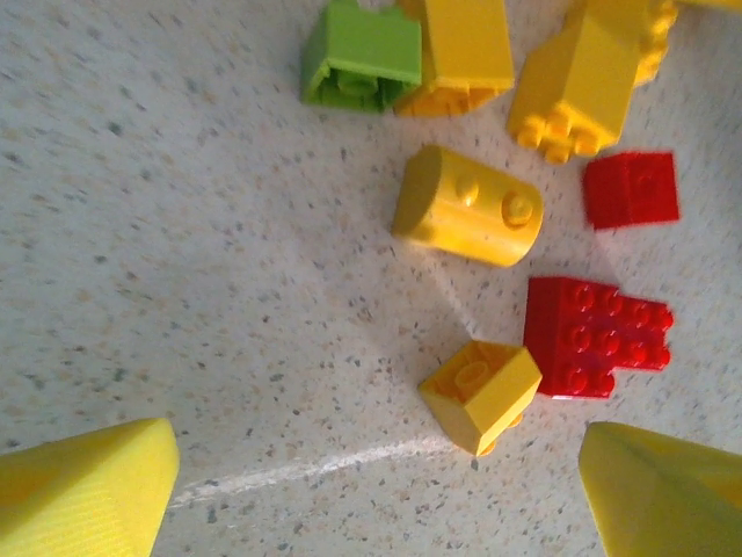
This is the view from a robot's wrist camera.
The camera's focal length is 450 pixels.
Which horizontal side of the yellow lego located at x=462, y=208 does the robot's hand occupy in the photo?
left

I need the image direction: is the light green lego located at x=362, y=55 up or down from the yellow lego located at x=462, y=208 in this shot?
up

